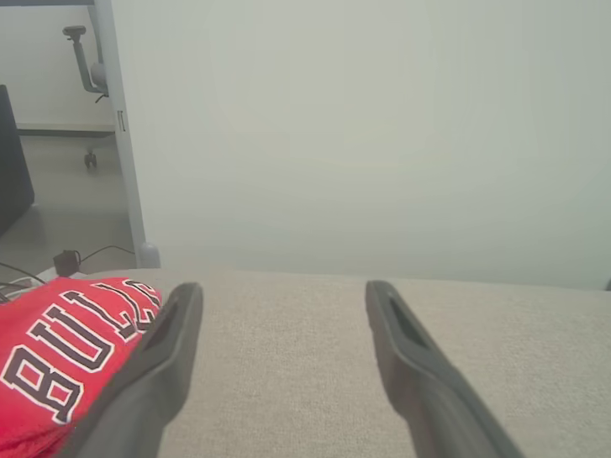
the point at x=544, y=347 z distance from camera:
39.1 centimetres
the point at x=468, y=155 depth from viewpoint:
74.4 centimetres
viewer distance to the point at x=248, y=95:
72.3 centimetres
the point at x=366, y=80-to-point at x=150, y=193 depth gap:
11.0 centimetres
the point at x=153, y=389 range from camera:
7.3 centimetres
